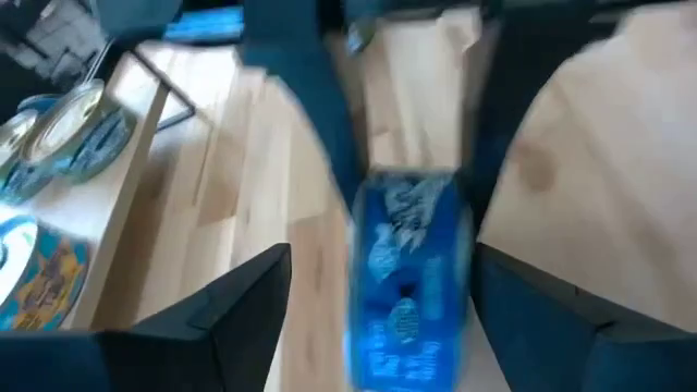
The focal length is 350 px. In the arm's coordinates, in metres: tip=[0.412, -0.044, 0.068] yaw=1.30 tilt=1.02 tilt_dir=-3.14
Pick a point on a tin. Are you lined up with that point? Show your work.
Tin: pixel (408, 273)
Going straight down, the gripper lands at: (438, 324)
Error right in the picture ≈ 0.010 m (as if seen from straight overhead; perspective puts the point's pixel left of the landing spot)
Error up in the picture ≈ -0.009 m (as if seen from straight overhead; perspective puts the point's pixel above the landing spot)
Picture right, in the arm's axes = (cos(yaw), sin(yaw)) = (cos(1.30), sin(1.30)) = (0.267, 0.964)
Picture up, in the arm's axes = (-sin(yaw), cos(yaw)) = (-0.964, 0.267)
Move = error right × picture right + error up × picture up = 0.010 × (0.267, 0.964) + (-0.009) × (-0.964, 0.267) = (0.011, 0.007) m
Target = tip + move = (0.412, -0.044) + (0.011, 0.007) = (0.423, -0.037) m
Length of the move = √(0.011² + 0.007²) = 0.013 m
Lined up (within 0.02 m)? 0.013 < 0.02, so yes
